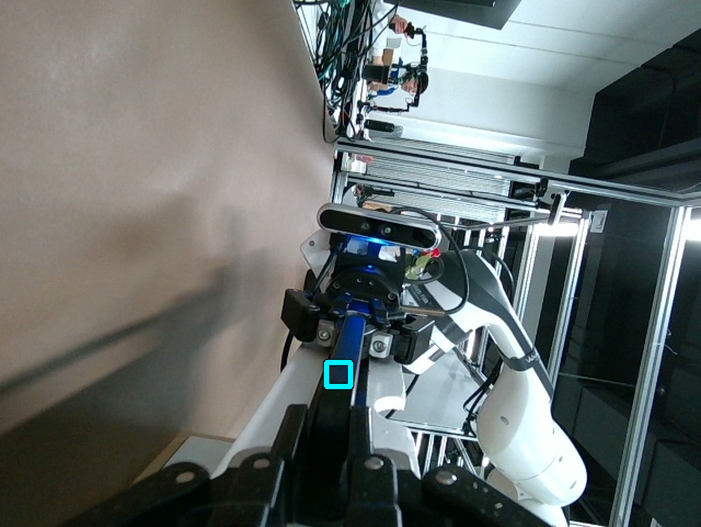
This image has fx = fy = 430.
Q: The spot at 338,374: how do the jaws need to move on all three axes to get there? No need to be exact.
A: 0 cm to the right, 2 cm up and 1 cm forward
